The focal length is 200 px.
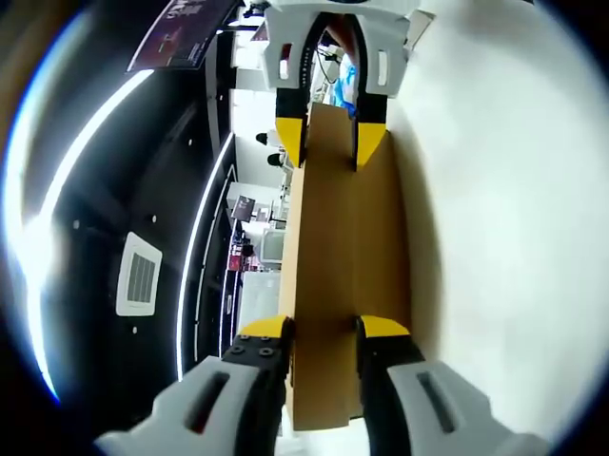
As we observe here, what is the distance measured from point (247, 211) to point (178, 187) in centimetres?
144.4

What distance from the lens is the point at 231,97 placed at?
12.672ft

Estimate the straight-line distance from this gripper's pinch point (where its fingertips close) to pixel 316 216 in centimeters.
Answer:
6.3

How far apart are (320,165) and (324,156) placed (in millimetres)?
11

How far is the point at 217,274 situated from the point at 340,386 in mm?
5795

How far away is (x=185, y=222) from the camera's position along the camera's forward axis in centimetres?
326.5

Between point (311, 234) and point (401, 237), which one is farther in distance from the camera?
point (401, 237)

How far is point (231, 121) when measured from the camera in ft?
14.610

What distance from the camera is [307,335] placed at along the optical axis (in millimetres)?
113

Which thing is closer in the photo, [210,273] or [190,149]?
[190,149]

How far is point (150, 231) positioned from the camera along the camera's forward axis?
7.144 feet

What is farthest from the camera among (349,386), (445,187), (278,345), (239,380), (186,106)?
(186,106)

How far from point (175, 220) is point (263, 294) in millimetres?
2911

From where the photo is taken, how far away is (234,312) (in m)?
4.922

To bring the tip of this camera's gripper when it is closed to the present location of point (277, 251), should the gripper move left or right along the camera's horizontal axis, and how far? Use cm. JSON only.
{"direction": "left", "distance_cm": 56.2}

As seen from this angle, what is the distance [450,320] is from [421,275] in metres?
0.047

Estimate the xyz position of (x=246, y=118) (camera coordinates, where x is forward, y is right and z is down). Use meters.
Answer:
(4.449, -1.879, -2.954)

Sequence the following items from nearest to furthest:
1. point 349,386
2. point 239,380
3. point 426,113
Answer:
point 239,380 < point 349,386 < point 426,113

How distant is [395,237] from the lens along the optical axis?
0.160 m

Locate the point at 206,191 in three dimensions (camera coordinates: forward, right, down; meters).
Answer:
(3.989, -2.521, -0.886)

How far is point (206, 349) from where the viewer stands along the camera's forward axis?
409.7 cm

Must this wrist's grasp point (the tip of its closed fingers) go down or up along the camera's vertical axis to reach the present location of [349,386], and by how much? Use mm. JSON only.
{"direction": "down", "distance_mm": 55}

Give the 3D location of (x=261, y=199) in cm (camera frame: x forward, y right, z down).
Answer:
(479.3, -141.4, -78.1)

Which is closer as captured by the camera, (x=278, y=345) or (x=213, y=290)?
(x=278, y=345)

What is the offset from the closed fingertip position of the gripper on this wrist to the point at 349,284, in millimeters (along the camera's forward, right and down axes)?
(9, 24, -13)

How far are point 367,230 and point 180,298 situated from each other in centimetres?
424.8

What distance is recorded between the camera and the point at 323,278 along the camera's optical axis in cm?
13.0
